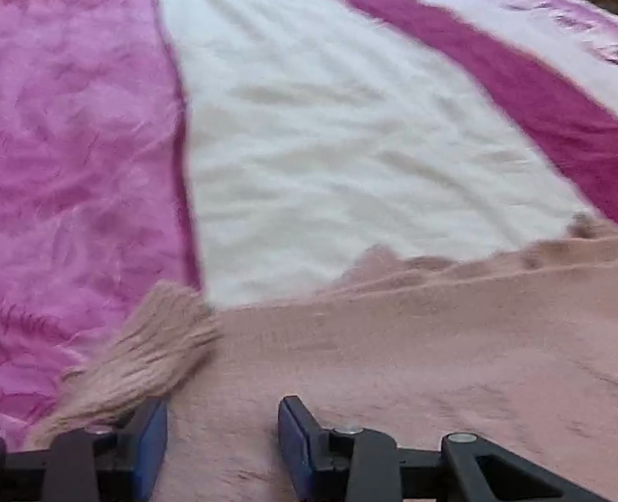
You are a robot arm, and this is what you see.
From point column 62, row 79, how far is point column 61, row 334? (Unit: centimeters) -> 33.2cm
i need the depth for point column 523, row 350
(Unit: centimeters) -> 21.8cm
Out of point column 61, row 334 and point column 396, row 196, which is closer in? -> point column 61, row 334
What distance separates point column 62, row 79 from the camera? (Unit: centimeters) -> 43.9cm
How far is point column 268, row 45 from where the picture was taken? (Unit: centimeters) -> 53.3cm
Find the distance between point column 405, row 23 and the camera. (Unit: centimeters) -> 67.9cm
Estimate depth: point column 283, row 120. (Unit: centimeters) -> 38.2cm
